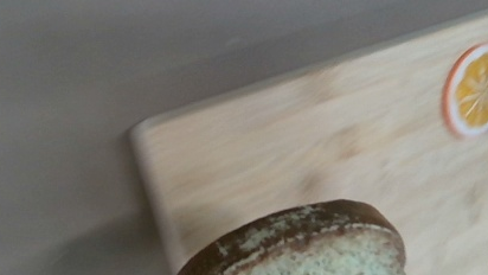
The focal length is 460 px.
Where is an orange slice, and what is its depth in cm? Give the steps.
Location: (477, 88)
Edges: (467, 135), (487, 44)
Size in the image = sqrt((487 - 467)^2 + (135 - 44)^2) = 93 px
Physical size: about 5.6 cm
Distance = focal length * physical size / size in the image = 460 * 5.6 / 93 = 27.7 cm
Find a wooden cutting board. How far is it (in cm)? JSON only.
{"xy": [351, 127], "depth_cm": 25.7}
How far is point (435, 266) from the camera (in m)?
0.33
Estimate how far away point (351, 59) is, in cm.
24.5
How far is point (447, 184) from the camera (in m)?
0.31
